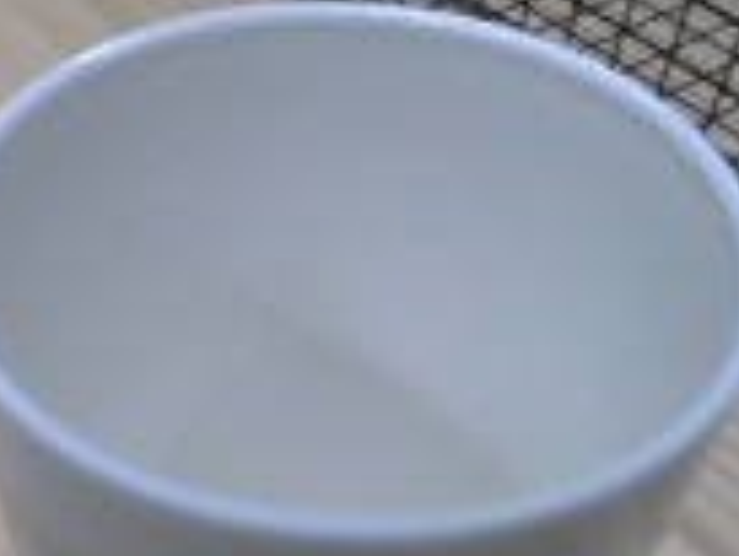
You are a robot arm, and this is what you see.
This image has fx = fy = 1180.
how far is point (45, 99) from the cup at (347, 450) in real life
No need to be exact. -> Somewhere around 69 mm.
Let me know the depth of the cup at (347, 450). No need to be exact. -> It's roughly 164 mm from the lens.
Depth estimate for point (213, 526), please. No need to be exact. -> Depth: 83 mm.
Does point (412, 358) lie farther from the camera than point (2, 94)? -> No.
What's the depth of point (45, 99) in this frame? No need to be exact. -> Maybe 117 mm.
